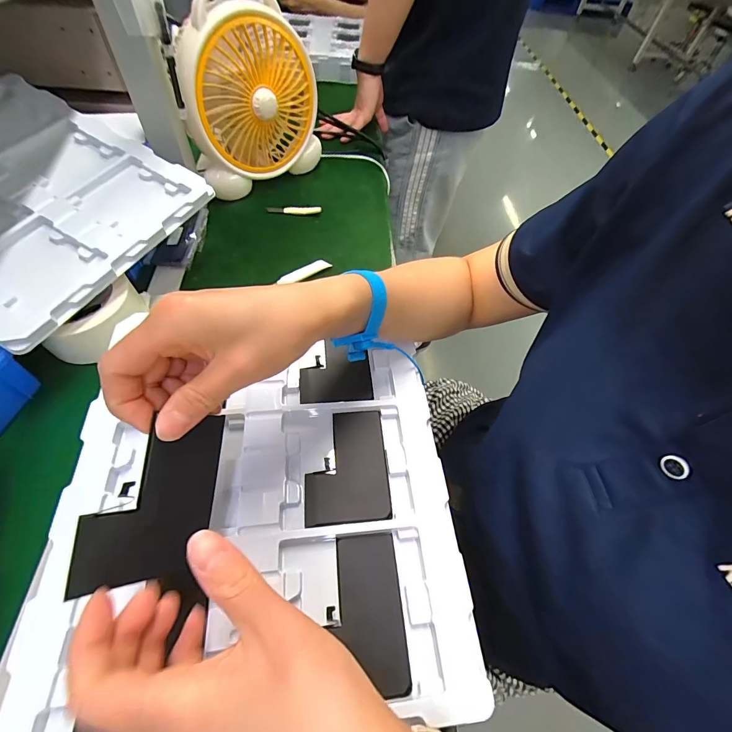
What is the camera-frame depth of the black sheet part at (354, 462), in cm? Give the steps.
Edge pixels: (348, 412), (348, 524)
Physical size across the line of sight ≈ 9.1 cm
Apparent size = 524 − 412 = 112 px
Focal length ≈ 370 px
Depth = focal length × physical size ÷ apparent size = 370 × 9.1 ÷ 112 = 30.1 cm
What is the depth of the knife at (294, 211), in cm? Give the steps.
Edge pixels: (266, 211), (322, 210)
Physical size across the line of sight ≈ 9.1 cm
Apparent size = √((322 − 266)² + (211 − 210)²) = 56 px
Depth = focal length × physical size ÷ apparent size = 370 × 9.1 ÷ 56 = 60.1 cm
